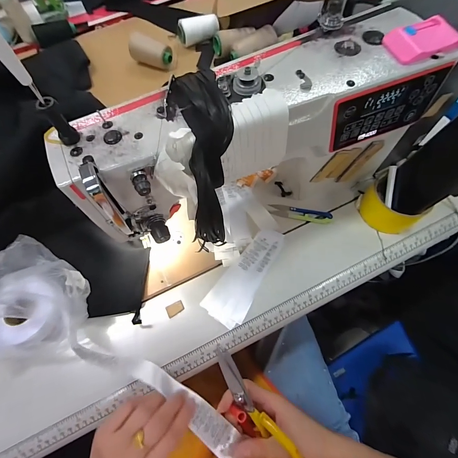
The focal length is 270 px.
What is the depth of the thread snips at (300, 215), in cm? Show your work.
Opposite edges: (267, 209), (332, 219)
Actual size: about 11.0 cm
Size in pixels = sqrt((332 - 267)^2 + (219 - 209)^2) = 66 px
Depth = focal length * actual size / size in pixels = 270 * 11.0 / 66 = 45.0 cm
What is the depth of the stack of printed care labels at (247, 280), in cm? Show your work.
Opposite edges: (283, 234), (214, 318)
Actual size: about 17.1 cm
Size in pixels = sqrt((283 - 214)^2 + (318 - 234)^2) = 109 px
Depth = focal length * actual size / size in pixels = 270 * 17.1 / 109 = 42.4 cm
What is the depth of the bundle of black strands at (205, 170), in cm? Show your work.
Opposite edges: (184, 73), (225, 242)
Actual size: about 18.5 cm
Size in pixels = sqrt((225 - 184)^2 + (242 - 73)^2) = 174 px
Depth = focal length * actual size / size in pixels = 270 * 18.5 / 174 = 28.7 cm
